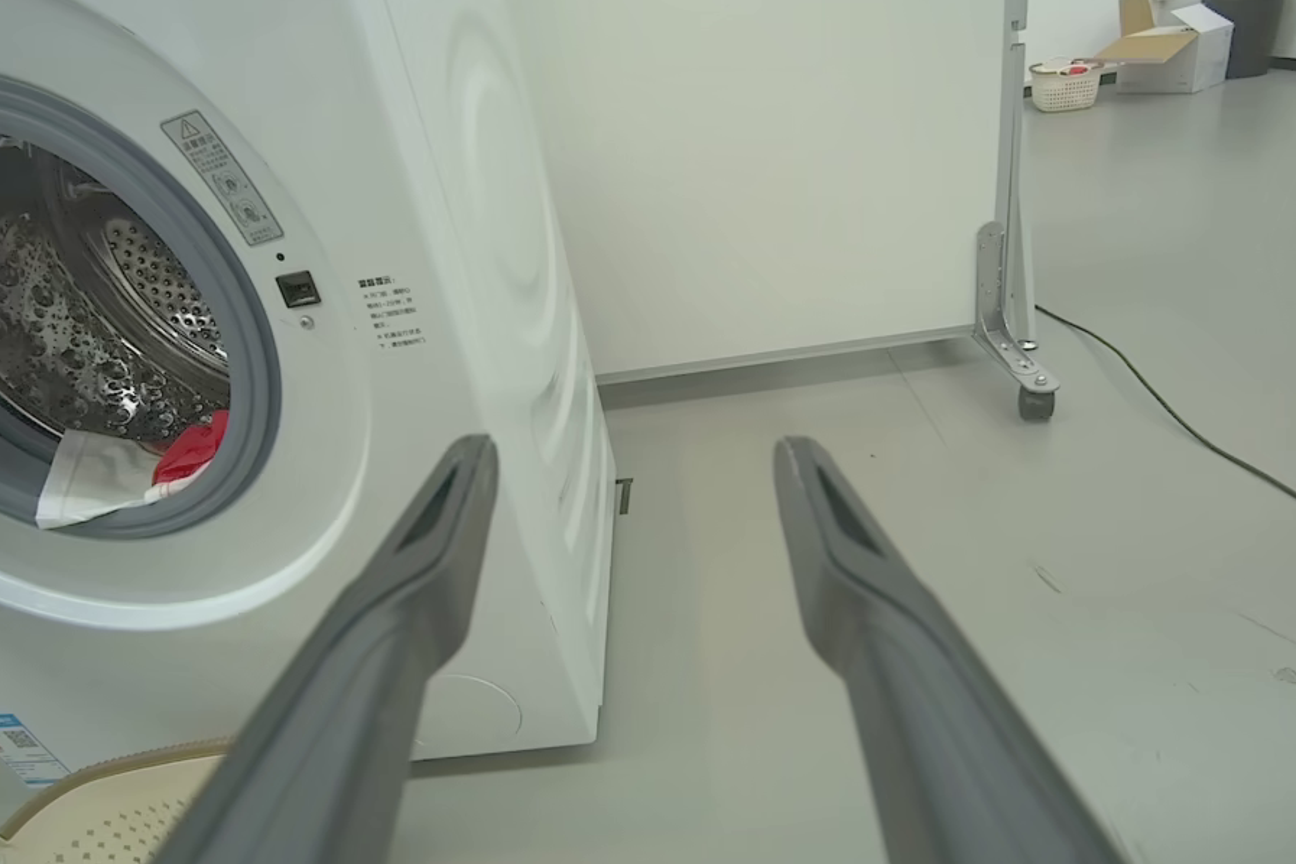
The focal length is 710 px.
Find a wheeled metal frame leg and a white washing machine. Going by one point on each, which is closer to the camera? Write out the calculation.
Wheeled metal frame leg: pixel (1035, 380), depth ≈ 93.4 cm
White washing machine: pixel (110, 106), depth ≈ 36.7 cm
Depths: 36.7 < 93.4
Closer: white washing machine
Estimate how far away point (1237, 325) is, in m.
1.043
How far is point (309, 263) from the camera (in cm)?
43.2
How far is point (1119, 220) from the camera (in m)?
1.500
